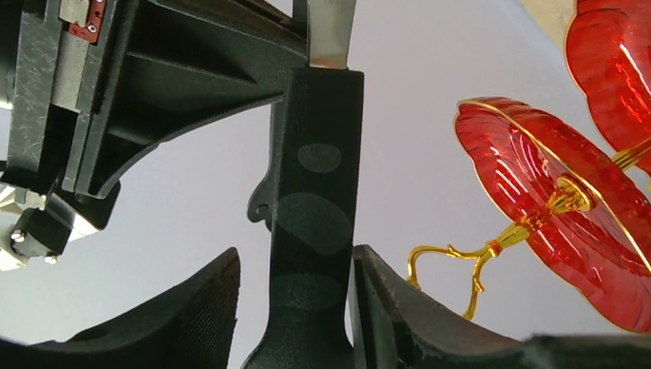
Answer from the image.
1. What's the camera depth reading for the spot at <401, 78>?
The photo places the spot at <401, 78> at a depth of 649 millimeters.
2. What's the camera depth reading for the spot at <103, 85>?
The photo places the spot at <103, 85> at a depth of 140 millimeters.
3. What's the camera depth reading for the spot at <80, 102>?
The photo places the spot at <80, 102> at a depth of 138 millimeters.
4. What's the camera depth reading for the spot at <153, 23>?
The photo places the spot at <153, 23> at a depth of 141 millimeters.
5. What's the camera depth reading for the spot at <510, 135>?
The photo places the spot at <510, 135> at a depth of 236 millimeters.
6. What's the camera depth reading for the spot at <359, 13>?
The photo places the spot at <359, 13> at a depth of 665 millimeters.
